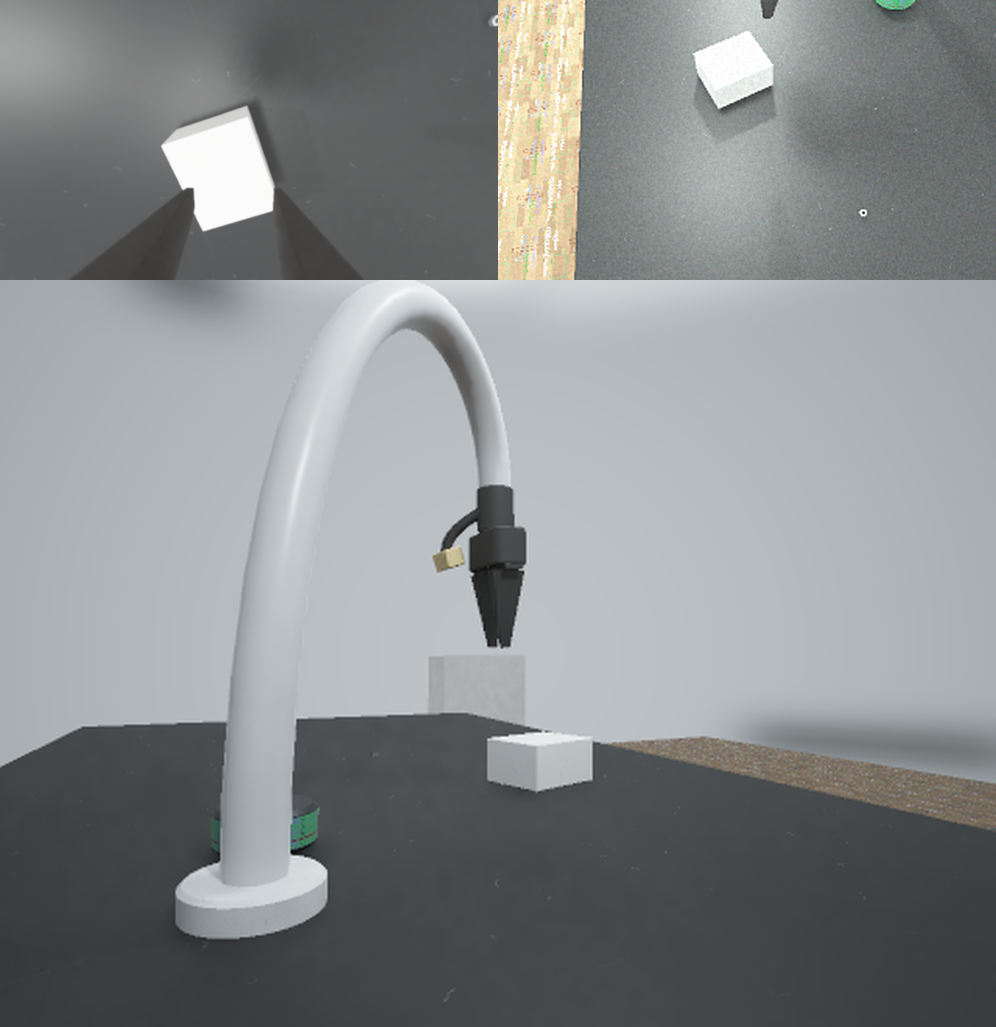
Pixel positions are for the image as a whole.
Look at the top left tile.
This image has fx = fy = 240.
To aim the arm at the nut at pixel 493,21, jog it 26.2 centimeters to the right and 10.6 centimeters up.
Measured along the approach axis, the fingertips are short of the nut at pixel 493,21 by 16.9 centimeters.
